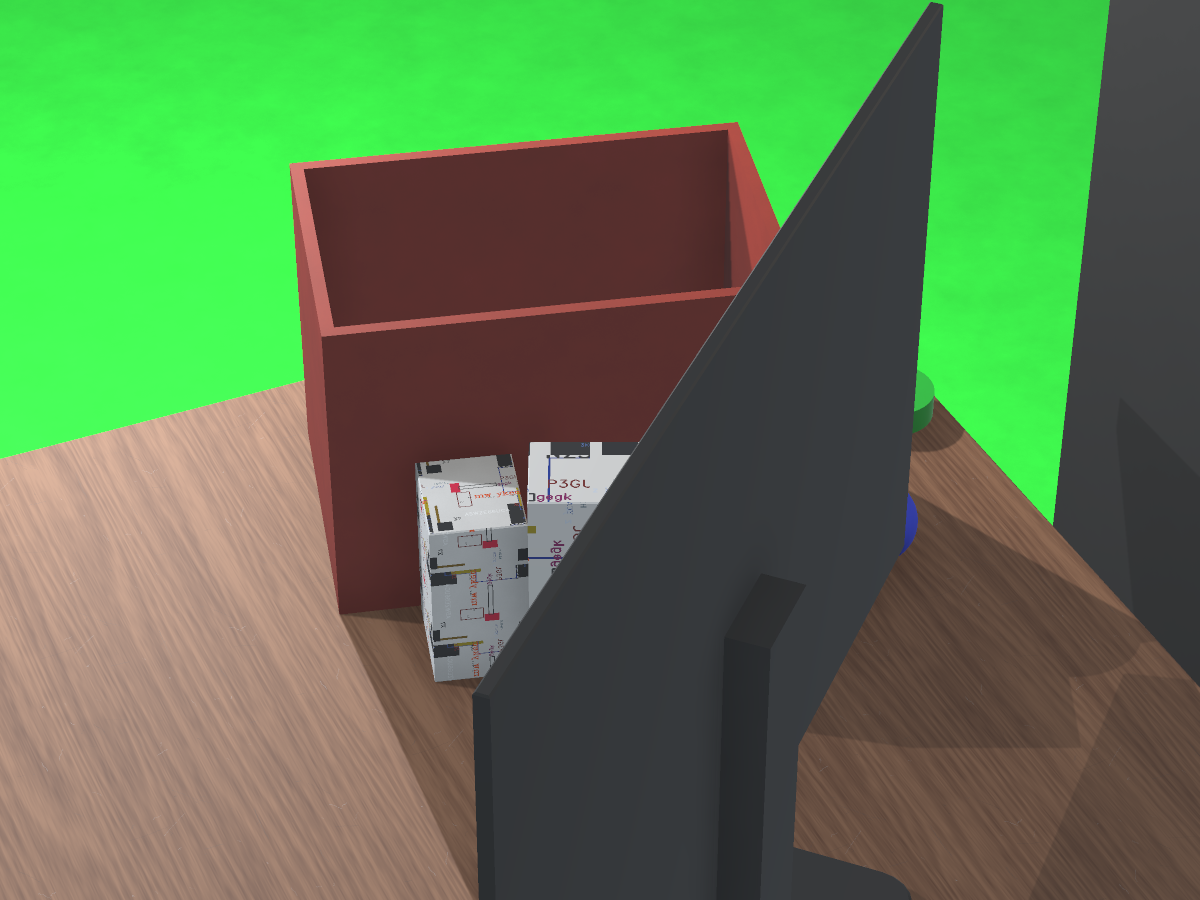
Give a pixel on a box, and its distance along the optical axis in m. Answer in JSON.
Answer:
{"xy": [470, 561], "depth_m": 1.973}

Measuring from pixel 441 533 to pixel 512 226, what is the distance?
0.933ft

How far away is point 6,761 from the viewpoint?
1970 mm

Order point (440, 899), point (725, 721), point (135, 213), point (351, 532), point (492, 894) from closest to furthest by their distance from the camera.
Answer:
point (492, 894) < point (725, 721) < point (440, 899) < point (351, 532) < point (135, 213)

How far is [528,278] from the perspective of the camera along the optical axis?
2182 mm

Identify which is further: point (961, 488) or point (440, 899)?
point (961, 488)

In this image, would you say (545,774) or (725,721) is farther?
(725,721)

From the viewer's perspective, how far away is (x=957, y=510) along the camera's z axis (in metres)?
2.167

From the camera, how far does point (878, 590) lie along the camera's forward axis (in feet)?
6.424

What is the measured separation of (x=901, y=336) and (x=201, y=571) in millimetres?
528

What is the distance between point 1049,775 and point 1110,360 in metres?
0.676

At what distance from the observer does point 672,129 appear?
7.016 ft

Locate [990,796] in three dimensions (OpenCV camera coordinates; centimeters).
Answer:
(23.6, 21.0, 194.5)

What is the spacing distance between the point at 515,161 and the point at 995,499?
15.65 inches

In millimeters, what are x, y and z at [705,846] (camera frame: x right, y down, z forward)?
(56, 210, 1702)

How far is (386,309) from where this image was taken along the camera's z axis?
2.177 m

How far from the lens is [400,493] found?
2.030 m

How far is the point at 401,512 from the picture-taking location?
2039 millimetres
